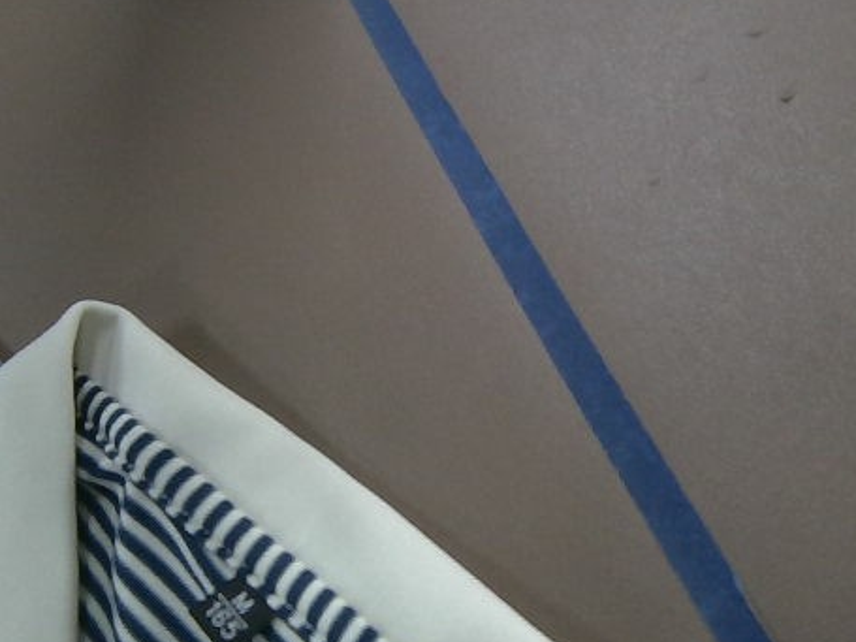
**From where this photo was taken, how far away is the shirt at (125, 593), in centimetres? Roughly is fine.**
around 20 centimetres

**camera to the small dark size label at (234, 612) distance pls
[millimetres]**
around 188 millimetres

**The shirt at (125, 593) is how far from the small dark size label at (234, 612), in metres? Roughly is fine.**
around 0.03 metres

